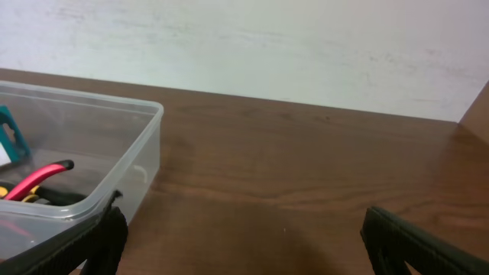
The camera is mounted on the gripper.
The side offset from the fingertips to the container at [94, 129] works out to 205 mm left.
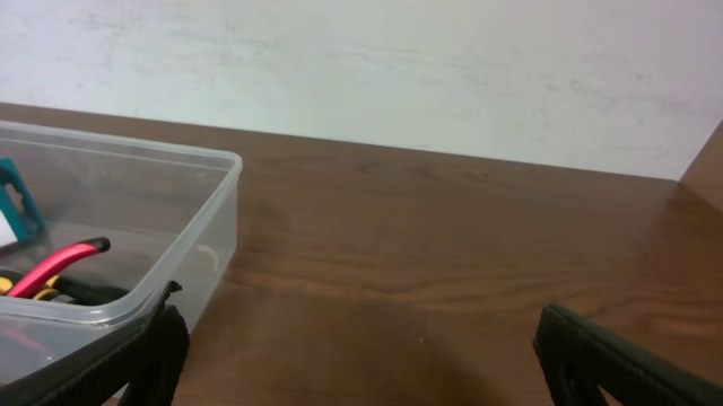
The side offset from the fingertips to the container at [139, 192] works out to 205 mm left.
